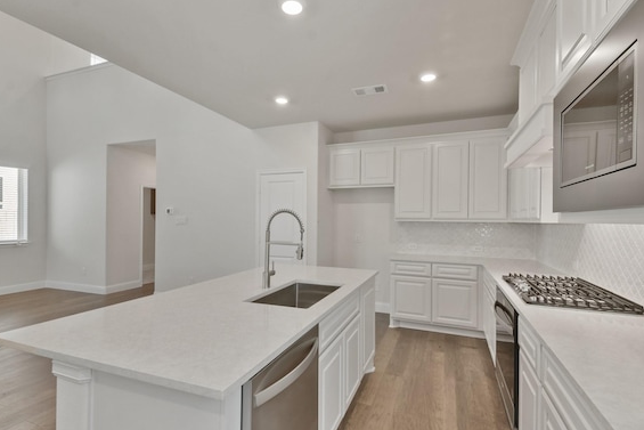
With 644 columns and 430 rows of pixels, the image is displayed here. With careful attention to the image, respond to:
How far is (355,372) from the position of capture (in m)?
2.27

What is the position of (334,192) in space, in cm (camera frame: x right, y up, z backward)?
(20, 35, -500)

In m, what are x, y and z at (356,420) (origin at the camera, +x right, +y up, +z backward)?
(0.23, -1.40, -2.18)

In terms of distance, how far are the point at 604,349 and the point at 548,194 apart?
4.85 feet

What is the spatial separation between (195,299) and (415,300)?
9.40 ft

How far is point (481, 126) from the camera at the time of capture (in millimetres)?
4324

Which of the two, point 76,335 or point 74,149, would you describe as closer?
point 76,335

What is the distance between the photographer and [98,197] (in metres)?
5.92

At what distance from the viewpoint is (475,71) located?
117 inches

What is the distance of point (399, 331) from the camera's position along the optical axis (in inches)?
157

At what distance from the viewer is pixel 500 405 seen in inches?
93.5

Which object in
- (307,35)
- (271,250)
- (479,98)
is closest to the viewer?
(307,35)

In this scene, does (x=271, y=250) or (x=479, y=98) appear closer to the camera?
(x=479, y=98)

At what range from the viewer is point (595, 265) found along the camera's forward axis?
2277mm

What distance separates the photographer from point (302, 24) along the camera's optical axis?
227cm

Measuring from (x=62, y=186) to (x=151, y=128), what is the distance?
2.37 meters

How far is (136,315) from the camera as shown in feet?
5.13

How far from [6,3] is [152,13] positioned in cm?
89

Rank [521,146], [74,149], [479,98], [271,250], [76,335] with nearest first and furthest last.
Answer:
[76,335], [521,146], [479,98], [271,250], [74,149]

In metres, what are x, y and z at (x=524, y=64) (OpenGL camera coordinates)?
(1.54, 1.14, -2.46)

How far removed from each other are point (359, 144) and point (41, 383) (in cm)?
419

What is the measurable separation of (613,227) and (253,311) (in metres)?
2.27

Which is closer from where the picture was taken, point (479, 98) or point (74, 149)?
point (479, 98)
